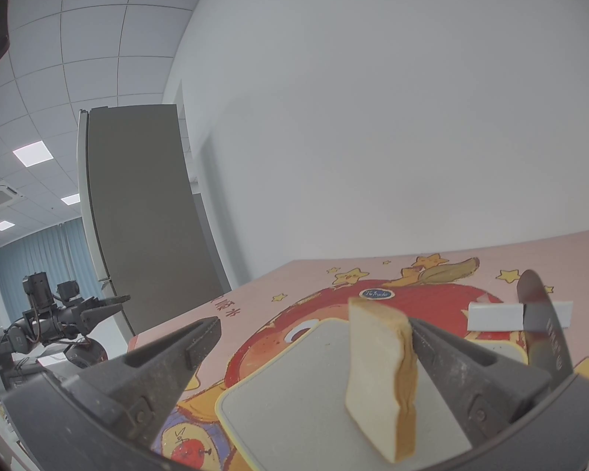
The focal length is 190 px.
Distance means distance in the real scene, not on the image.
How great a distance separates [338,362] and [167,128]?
1.130 meters

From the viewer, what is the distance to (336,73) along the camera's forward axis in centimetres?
39.8

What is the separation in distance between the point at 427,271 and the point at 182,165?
1.038 meters

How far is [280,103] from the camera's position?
0.567 metres

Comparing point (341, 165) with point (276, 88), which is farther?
point (276, 88)

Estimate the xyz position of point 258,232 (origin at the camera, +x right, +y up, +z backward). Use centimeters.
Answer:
(-16.7, 1.1, -88.5)

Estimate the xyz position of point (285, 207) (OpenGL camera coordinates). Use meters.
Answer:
(-0.034, 0.101, -0.698)

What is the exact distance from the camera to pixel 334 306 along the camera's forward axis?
31.8cm

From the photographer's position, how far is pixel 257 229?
2.895 ft

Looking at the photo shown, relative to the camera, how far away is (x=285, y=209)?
700 mm

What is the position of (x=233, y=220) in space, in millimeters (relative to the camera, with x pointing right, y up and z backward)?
(-342, 80, -1051)

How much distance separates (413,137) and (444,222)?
194 millimetres

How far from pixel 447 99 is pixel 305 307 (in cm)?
49.8

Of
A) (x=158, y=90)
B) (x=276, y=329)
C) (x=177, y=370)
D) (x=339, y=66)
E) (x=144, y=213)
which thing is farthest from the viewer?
(x=158, y=90)

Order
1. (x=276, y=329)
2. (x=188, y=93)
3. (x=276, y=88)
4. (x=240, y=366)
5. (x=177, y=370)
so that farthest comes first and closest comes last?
1. (x=188, y=93)
2. (x=276, y=88)
3. (x=276, y=329)
4. (x=240, y=366)
5. (x=177, y=370)

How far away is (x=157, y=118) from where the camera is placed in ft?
2.456

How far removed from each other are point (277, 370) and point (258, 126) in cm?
76.6

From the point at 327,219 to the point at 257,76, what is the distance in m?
0.624

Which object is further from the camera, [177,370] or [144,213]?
[144,213]

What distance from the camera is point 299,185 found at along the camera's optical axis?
0.614m

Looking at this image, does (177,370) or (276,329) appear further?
(276,329)

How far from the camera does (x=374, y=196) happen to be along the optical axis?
442 mm

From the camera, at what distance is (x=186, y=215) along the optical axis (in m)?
0.846
